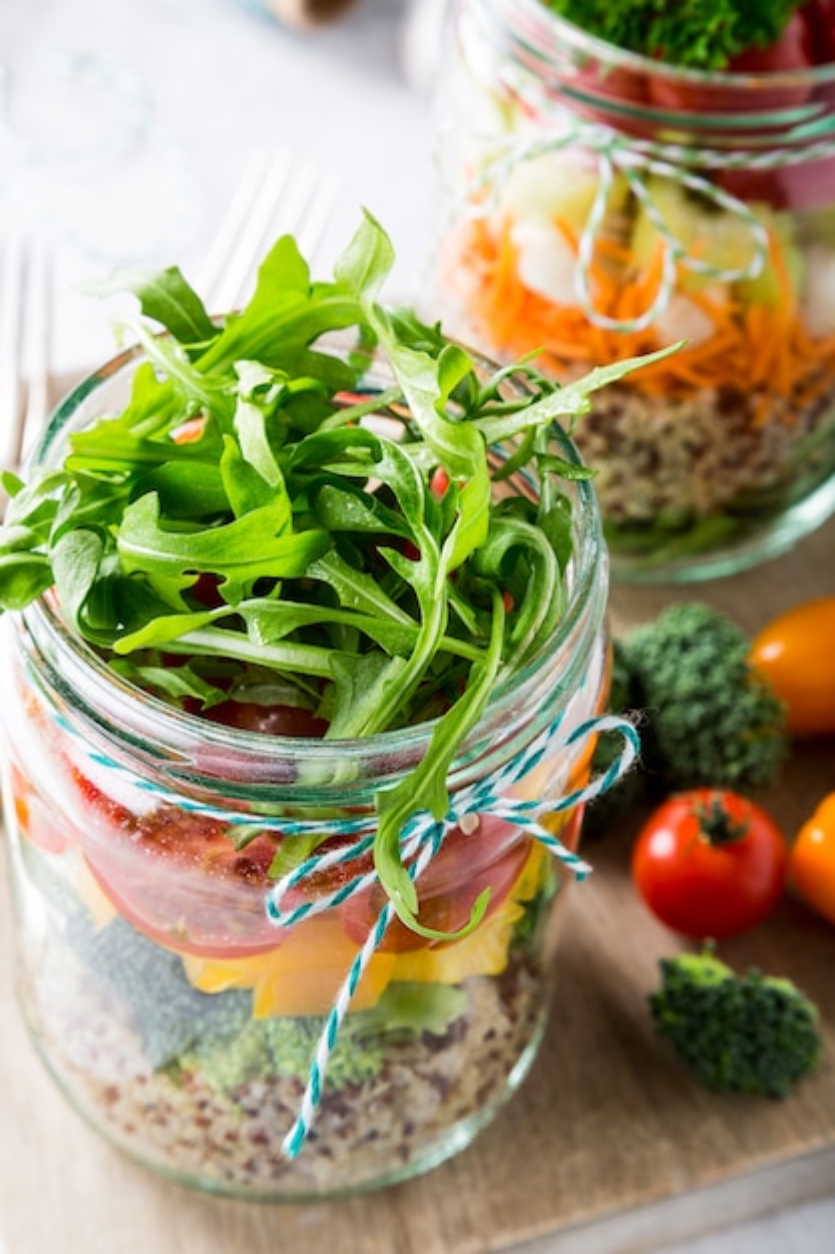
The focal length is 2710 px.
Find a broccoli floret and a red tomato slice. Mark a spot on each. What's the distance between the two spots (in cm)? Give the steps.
Broccoli floret: pixel (703, 702), depth ≈ 57.6 cm
Red tomato slice: pixel (187, 878), depth ≈ 44.3 cm
Offset across the image ≈ 10.2 cm
Depth offset = 57.6 - 44.3 = 13.3 cm
Distance = √(offset across the image² + depth offset²) = √(10.2² + 13.3²) = 16.8 cm
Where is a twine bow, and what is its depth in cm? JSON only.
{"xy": [411, 850], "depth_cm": 42.9}
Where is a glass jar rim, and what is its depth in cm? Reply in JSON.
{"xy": [257, 746], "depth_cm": 41.1}
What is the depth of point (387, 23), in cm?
83.6
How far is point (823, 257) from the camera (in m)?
0.584
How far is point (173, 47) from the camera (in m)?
0.822
